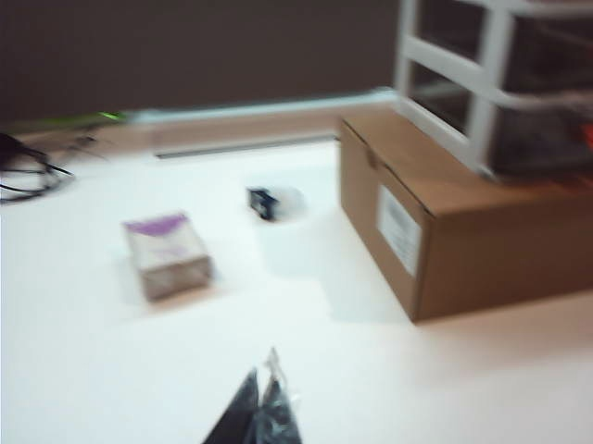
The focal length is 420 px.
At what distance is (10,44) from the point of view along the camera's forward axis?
1.816ft

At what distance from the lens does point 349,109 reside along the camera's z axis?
0.68m

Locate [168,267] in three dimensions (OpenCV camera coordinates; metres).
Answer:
(-0.102, 0.033, 0.315)

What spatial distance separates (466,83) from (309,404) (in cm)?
23.0

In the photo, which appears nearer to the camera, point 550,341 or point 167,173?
point 550,341

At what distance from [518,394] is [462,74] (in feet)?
0.68

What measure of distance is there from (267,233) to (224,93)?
0.34m

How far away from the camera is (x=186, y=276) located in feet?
1.06

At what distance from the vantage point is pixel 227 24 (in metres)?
0.59

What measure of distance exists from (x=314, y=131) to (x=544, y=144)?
0.38 m

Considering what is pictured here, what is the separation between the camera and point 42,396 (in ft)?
0.83

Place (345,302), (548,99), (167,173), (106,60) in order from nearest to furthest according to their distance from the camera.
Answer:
(548,99)
(345,302)
(167,173)
(106,60)

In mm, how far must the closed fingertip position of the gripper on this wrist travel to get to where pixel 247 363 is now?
185

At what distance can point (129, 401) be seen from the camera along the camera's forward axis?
249mm

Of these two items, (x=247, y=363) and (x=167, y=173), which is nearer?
(x=247, y=363)

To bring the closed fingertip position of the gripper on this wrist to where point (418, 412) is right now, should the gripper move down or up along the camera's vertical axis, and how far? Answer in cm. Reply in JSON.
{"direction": "down", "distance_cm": 7.0}

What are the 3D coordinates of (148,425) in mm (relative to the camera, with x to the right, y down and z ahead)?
(-87, 113, 237)

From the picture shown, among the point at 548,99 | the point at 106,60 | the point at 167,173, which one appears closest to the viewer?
the point at 548,99

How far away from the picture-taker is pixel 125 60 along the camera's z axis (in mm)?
590

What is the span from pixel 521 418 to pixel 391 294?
0.376 feet

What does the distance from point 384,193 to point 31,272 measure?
0.960 ft

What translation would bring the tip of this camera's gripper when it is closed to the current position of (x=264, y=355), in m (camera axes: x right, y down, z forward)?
(-0.017, 0.049, 0.180)

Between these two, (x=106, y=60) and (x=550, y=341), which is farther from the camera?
(x=106, y=60)

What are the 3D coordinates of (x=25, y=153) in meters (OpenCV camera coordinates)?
(-0.360, -0.091, 0.545)

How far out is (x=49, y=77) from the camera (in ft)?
1.91

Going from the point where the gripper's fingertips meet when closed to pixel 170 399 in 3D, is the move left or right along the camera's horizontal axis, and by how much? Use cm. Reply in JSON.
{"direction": "left", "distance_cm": 7.0}

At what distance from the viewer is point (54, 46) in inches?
22.21
